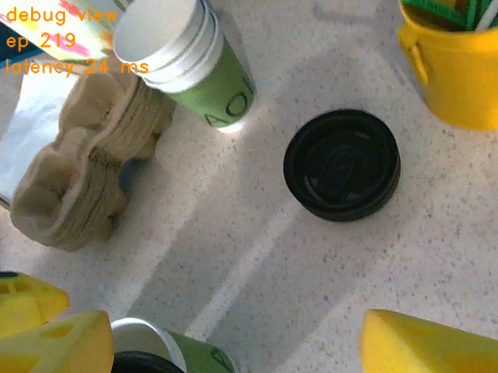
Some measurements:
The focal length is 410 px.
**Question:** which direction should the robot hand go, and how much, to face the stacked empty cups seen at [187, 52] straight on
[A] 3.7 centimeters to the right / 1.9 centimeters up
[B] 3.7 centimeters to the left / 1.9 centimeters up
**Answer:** B

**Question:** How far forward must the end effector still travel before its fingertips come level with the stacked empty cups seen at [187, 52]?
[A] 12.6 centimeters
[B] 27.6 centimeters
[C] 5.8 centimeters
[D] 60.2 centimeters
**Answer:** B

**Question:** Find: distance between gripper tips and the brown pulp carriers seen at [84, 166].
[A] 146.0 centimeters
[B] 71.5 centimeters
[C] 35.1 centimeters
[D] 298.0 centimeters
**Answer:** C

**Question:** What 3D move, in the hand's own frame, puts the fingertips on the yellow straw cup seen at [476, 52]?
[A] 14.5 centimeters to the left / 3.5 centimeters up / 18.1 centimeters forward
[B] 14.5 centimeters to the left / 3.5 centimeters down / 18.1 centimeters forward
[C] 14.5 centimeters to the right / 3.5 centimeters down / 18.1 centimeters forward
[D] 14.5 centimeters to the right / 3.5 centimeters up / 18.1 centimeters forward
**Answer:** D

